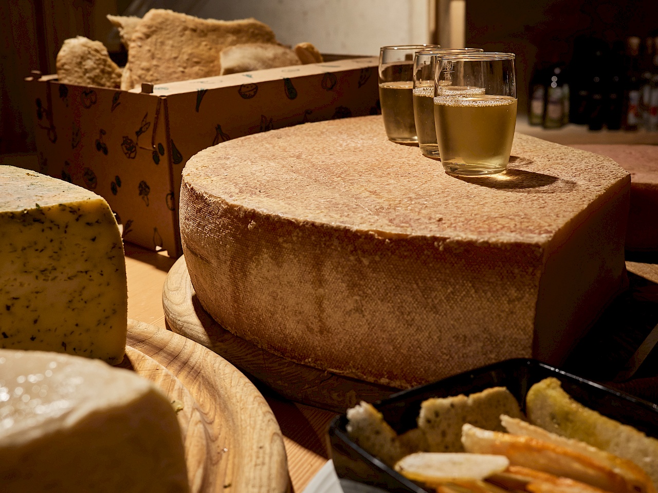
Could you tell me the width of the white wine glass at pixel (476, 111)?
Roughly 5.6 cm.

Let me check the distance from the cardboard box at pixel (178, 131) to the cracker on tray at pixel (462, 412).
Roughly 47.6 cm.

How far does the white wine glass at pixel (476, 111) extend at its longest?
Roughly 8.4 cm.

